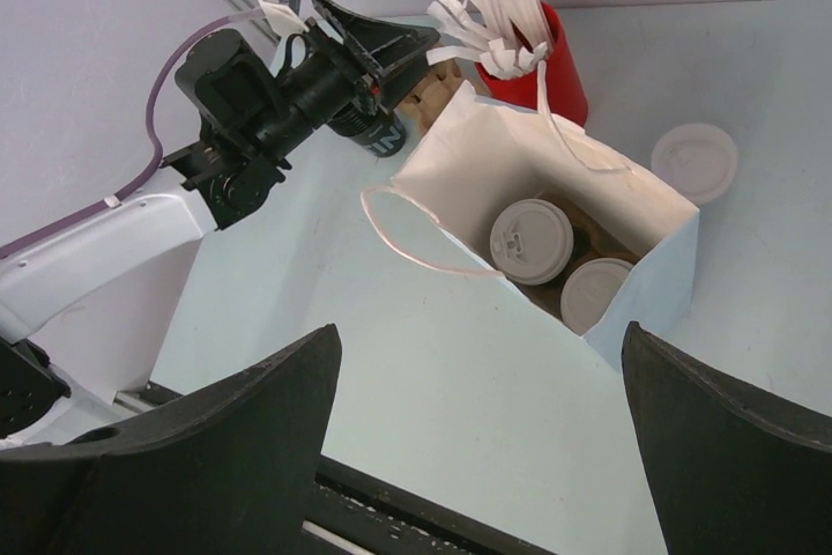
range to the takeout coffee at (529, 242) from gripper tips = 0.382 meters
